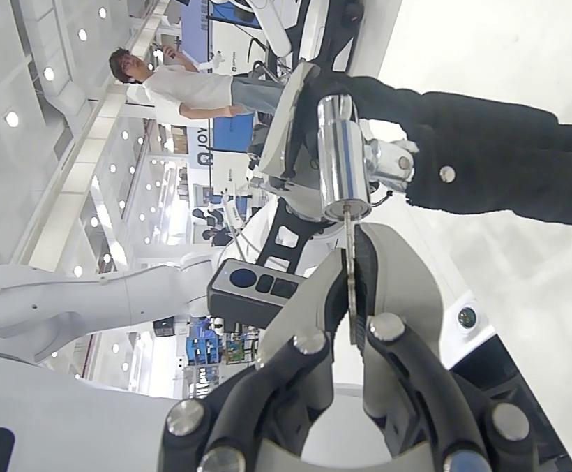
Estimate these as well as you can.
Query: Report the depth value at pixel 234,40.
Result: I'd say 133.6 inches.
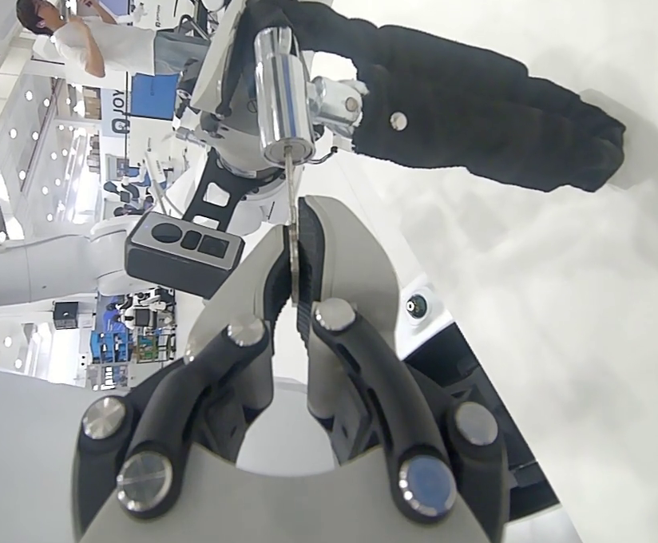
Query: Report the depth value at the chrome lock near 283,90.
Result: I'd say 5.1 inches.
